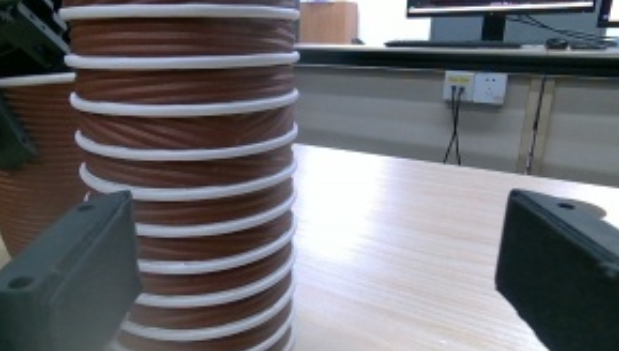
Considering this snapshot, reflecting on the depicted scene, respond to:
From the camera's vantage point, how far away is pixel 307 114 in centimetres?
168.0

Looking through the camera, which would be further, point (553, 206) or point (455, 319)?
point (455, 319)

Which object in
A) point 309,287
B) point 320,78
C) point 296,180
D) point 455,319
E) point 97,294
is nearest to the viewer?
point 97,294

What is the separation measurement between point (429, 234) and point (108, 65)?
25.9 centimetres

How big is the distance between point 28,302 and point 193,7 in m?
0.104

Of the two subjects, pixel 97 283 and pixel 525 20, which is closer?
pixel 97 283

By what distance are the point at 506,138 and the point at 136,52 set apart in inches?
55.36

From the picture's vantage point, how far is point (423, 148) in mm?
1520

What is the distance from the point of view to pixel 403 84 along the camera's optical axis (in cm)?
150.0

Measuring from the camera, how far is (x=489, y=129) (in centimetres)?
141.4

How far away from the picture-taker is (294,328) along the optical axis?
0.226 metres

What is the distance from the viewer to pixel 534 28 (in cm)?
167.3

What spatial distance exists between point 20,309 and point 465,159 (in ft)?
4.932

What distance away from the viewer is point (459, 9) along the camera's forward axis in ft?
5.537

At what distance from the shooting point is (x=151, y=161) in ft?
0.496

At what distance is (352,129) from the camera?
5.304 feet

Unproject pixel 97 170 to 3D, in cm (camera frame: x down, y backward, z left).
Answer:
(-0.2, -16.0, 7.5)

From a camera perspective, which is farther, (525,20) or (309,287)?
(525,20)

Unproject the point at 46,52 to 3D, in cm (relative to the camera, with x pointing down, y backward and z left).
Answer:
(-8.0, -29.1, 17.1)

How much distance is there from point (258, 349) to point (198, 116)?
9.7 centimetres

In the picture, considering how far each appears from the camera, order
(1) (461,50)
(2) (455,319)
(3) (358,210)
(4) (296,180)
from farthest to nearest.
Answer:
(1) (461,50), (4) (296,180), (3) (358,210), (2) (455,319)

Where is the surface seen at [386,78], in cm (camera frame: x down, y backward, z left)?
(-31.2, -152.2, -24.5)

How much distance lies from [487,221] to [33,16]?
1.142 feet
